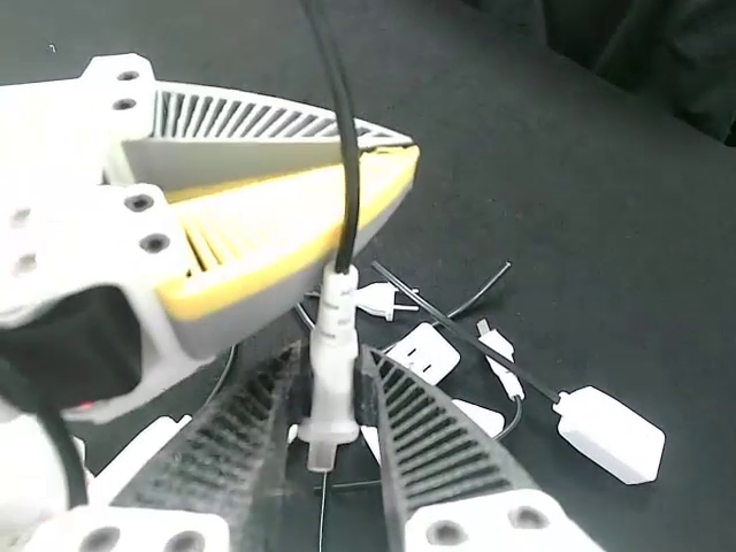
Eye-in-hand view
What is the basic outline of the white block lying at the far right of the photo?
Roughly rectangular

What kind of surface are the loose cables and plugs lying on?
A dark, flat surface

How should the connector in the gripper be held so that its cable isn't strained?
Grip it by its rigid white body rather than pulling on the cord.

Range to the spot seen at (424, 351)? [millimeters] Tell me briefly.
281 mm or so.

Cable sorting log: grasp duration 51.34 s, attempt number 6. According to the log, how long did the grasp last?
The grasp lasted 51.34 s.

